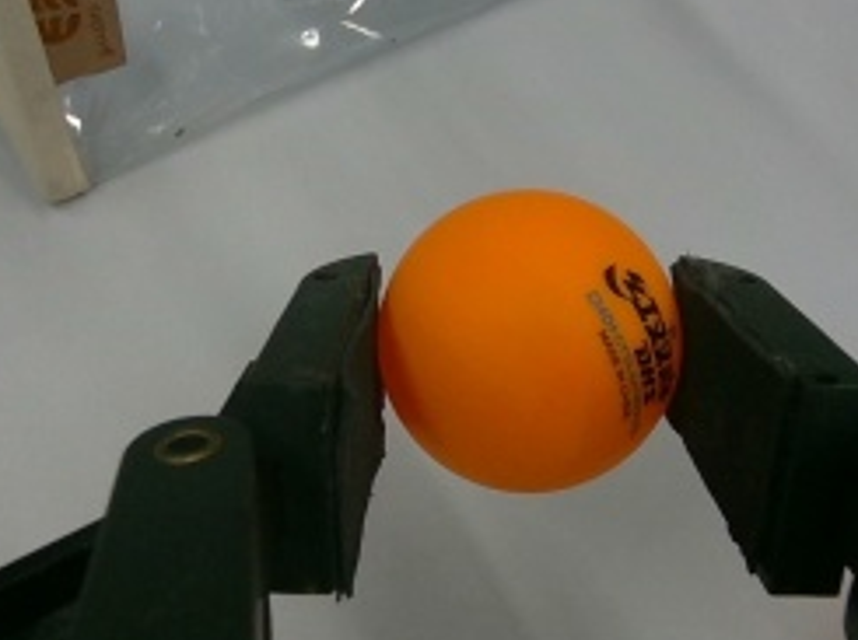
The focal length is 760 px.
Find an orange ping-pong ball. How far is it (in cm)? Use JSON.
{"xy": [520, 354], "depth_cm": 7.2}
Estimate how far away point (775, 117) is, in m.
0.22
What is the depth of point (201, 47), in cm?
20.8
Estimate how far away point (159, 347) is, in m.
0.17
